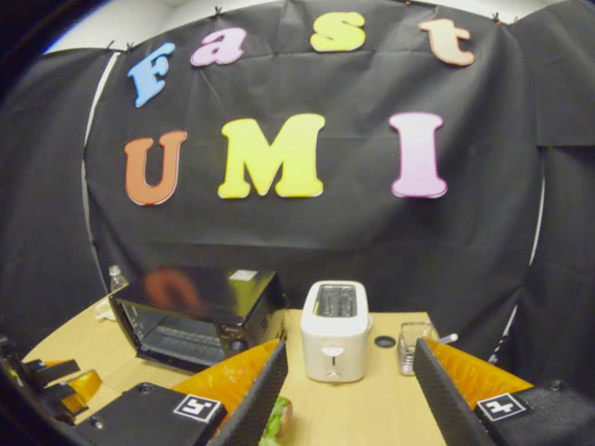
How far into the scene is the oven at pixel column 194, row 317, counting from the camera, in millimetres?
400 millimetres
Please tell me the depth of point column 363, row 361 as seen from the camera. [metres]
0.432 metres
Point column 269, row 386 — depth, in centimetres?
9.3 centimetres
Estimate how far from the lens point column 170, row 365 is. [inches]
16.4 inches
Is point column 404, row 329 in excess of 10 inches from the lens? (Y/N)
Y
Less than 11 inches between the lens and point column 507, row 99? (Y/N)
N
